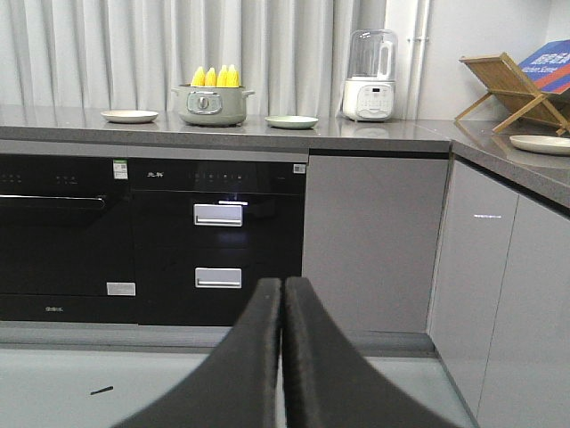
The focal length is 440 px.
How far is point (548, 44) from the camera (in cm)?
187.0
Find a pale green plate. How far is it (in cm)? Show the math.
Location: (292, 122)
Endpoints: (267, 123), (316, 123)
Apparent span = 316 - 267 = 49 px
True span ≈ 17.6 cm
Depth = focal length * true span / apparent span = 440 * 17.6 / 49 = 158.0 cm
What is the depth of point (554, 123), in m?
1.554
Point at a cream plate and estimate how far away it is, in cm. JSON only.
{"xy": [130, 117], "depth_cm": 153.9}
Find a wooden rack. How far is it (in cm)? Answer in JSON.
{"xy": [511, 86], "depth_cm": 164.8}
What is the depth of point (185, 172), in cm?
146.9
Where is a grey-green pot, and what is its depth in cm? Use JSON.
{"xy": [211, 105], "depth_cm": 150.1}
